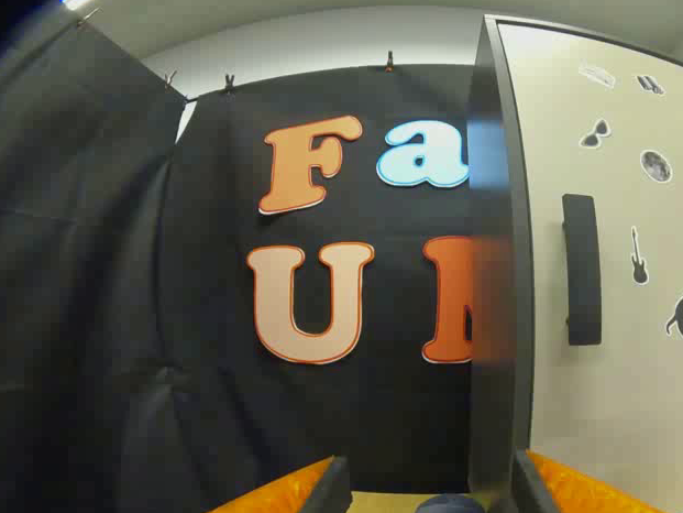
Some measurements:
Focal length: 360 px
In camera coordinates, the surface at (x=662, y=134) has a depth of 10.2in.
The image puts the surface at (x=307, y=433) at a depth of 29.0in.
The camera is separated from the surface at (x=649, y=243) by 9.6in.
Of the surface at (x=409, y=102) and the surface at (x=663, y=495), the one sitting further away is the surface at (x=409, y=102).
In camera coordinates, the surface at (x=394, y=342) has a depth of 28.3in.
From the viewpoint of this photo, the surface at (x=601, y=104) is 11.4in away.
